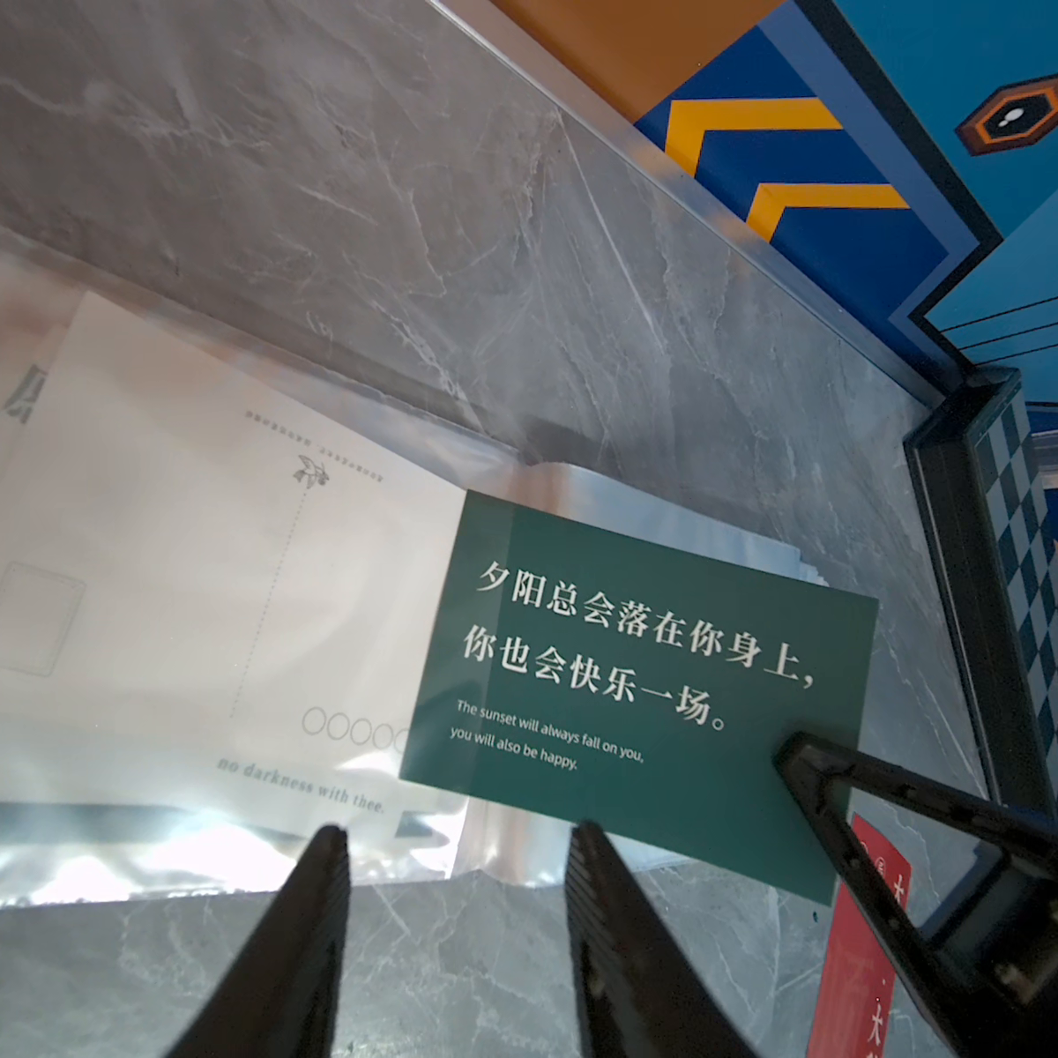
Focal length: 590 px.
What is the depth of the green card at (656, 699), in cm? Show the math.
Real size ≈ 12.3 cm
Edge pixels: (431, 639), (788, 735)
Size in pixels = sqrt((788 - 431)^2 + (735 - 639)^2) = 370 px
Distance = focal length * real size / size in pixels = 590 * 12.3 / 370 = 19.6 cm
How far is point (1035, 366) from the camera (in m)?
0.50
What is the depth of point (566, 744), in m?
0.20
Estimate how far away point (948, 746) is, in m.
0.46
